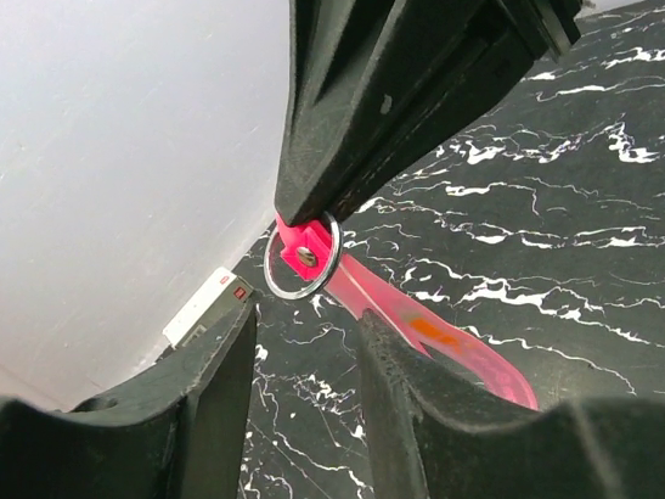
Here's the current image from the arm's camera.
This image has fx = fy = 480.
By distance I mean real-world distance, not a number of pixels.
est. distance pixel x=206, y=289 to pixel x=203, y=408: 0.531 m
pixel x=258, y=7 ↔ pixel x=548, y=211 distance: 0.518 m
pixel x=649, y=360 → pixel x=236, y=253 length: 0.531 m
pixel x=209, y=264 depth: 0.684 m
proximity winner pixel x=206, y=289 vs pixel x=236, y=253: Pixel x=206, y=289
